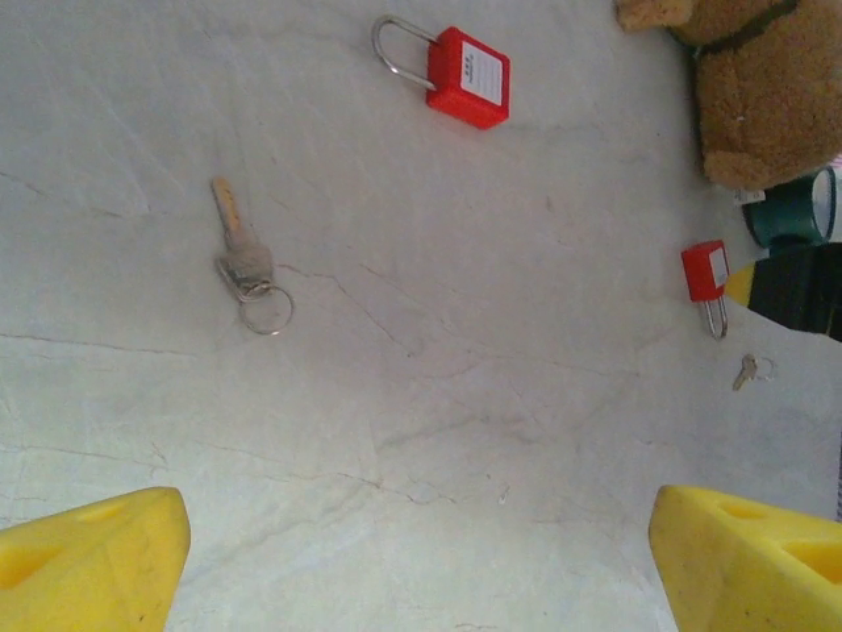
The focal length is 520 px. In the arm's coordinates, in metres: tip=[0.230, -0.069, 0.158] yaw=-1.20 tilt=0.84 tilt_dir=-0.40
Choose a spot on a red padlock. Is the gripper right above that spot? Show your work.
Red padlock: pixel (466, 84)
Where the gripper would land: (196, 440)
Error right in the image ~ 0.122 m
Error up in the image ~ 0.178 m
Image right, in the arm's axes = (cos(yaw), sin(yaw)) = (cos(-1.20), sin(-1.20)) = (0.362, -0.932)
Image up, in the arm's axes = (-sin(yaw), cos(yaw)) = (0.932, 0.362)
Move = error right * image right + error up * image up = 0.122 * (0.362, -0.932) + 0.178 * (0.932, 0.362) = (0.210, -0.049) m
Target = tip + move = (0.230, -0.069) + (0.210, -0.049) = (0.440, -0.118) m
Length of the move = sqrt(0.210**2 + (-0.049)**2) = 0.216 m
Lined up (within 0.02 m)? 0.216 >= 0.02, so no
